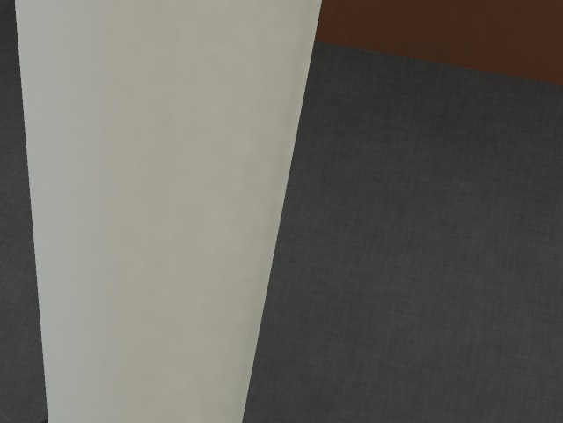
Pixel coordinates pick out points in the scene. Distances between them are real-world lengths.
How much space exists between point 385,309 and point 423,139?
15.8 centimetres

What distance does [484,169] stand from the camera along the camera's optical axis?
847mm

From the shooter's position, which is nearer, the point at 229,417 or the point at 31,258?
the point at 229,417

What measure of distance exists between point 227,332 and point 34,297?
46.8 cm

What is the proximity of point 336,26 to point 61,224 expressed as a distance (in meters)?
0.618

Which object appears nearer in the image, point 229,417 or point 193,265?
point 193,265

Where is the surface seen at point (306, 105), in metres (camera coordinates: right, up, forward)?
(0.021, 0.087, 0.891)

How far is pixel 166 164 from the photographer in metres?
0.287

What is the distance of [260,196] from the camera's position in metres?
0.319

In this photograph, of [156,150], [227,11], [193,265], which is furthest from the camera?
[193,265]

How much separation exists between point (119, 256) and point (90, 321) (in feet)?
0.132

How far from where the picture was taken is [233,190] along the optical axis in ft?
0.999

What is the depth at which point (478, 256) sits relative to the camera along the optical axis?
804 mm

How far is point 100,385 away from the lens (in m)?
0.375

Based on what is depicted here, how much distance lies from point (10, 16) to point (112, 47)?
745 millimetres

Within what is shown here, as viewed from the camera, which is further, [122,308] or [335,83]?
[335,83]

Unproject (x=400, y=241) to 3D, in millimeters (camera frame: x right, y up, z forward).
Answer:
(90, -22, 815)

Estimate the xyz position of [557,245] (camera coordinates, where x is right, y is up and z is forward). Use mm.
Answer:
(205, -25, 806)

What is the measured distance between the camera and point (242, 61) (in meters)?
0.266

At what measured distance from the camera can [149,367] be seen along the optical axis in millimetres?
362

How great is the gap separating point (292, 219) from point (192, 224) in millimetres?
522

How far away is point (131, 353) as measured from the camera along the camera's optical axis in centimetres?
35.7

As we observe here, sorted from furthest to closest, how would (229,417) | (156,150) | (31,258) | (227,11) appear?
(31,258)
(229,417)
(156,150)
(227,11)
